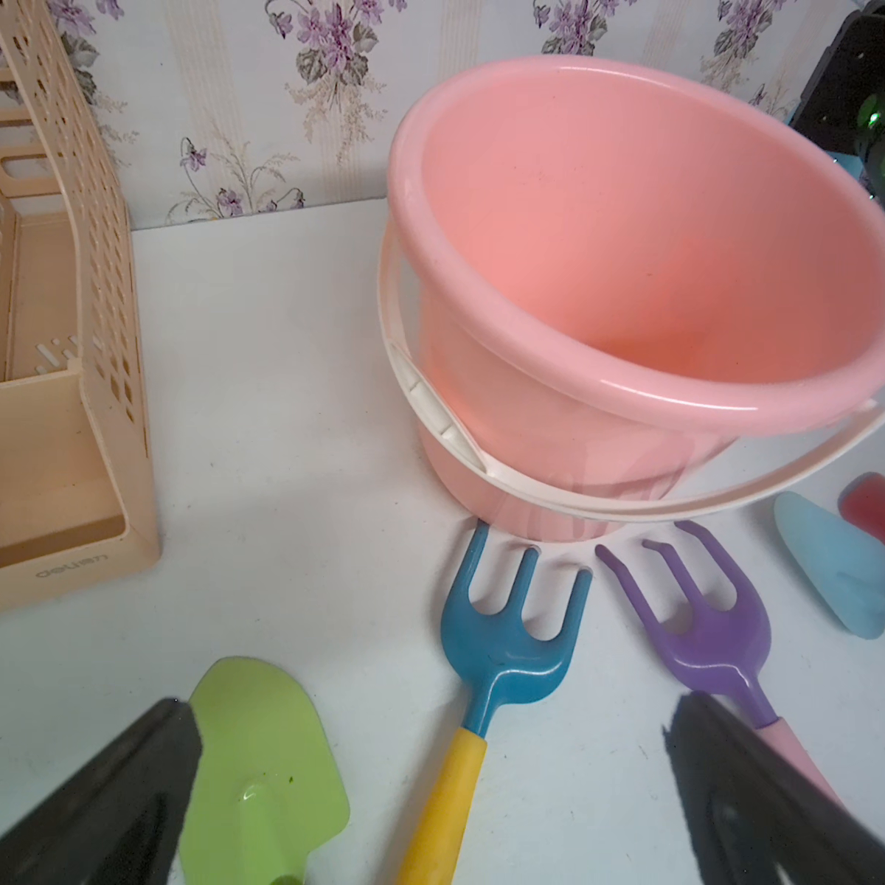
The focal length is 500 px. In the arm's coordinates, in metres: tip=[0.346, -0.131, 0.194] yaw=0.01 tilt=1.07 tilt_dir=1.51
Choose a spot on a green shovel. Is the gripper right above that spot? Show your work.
Green shovel: at (265, 773)
Spot straight below the gripper: (394, 766)
Gap right in the picture ≈ -0.060 m
Gap up in the picture ≈ -0.002 m
Picture right, in the arm's axes = (cos(yaw), sin(yaw)) = (cos(0.01), sin(0.01)) = (1.000, 0.010)
Picture up, in the arm's axes = (-sin(yaw), cos(yaw)) = (-0.010, 1.000)
Move = gap right × picture right + gap up × picture up = -0.060 × (1.000, 0.010) + (-0.002) × (-0.010, 1.000) = (-0.060, -0.003) m
New position = tip + move = (0.346, -0.131) + (-0.060, -0.003) = (0.286, -0.134) m
Length of the move = √((-0.060)² + (-0.003)²) = 0.060 m
Lined up (within 0.02 m)? 0.060 ≥ 0.02, so no
